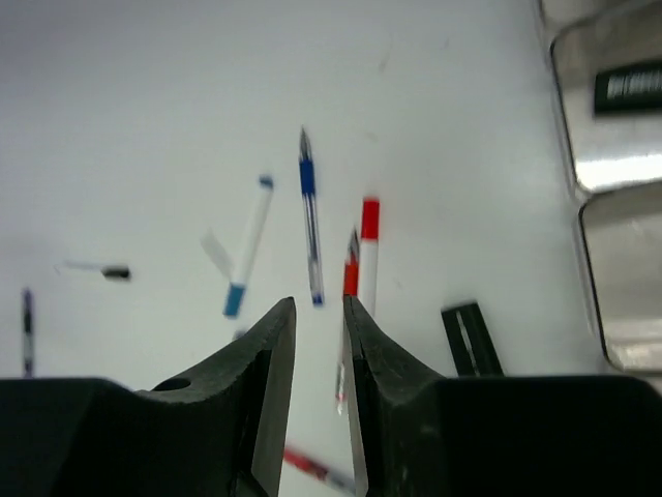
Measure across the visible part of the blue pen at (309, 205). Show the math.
Actual size ≈ 14.1 cm
Edge pixels: (303, 129), (318, 306)
Size in pixels = √((318 − 303)² + (306 − 129)²) = 178 px
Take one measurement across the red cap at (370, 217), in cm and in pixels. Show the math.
Actual size ≈ 3.1 cm
Edge pixels: (369, 239), (371, 197)
Size in pixels = √((371 − 369)² + (239 − 197)²) = 42 px
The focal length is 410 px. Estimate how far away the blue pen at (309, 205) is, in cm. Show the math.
Depth = focal length × actual size / size in pixels = 410 × 14.1 / 178 = 32.5 cm
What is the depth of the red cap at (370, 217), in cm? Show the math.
Depth = focal length × actual size / size in pixels = 410 × 3.1 / 42 = 30.3 cm
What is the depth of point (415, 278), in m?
0.280
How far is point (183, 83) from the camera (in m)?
0.402
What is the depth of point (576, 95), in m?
0.231
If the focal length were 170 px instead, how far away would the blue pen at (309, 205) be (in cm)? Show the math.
Depth = focal length × actual size / size in pixels = 170 × 14.1 / 178 = 13.5 cm
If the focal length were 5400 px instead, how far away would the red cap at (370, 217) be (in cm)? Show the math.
Depth = focal length × actual size / size in pixels = 5400 × 3.1 / 42 = 398.6 cm
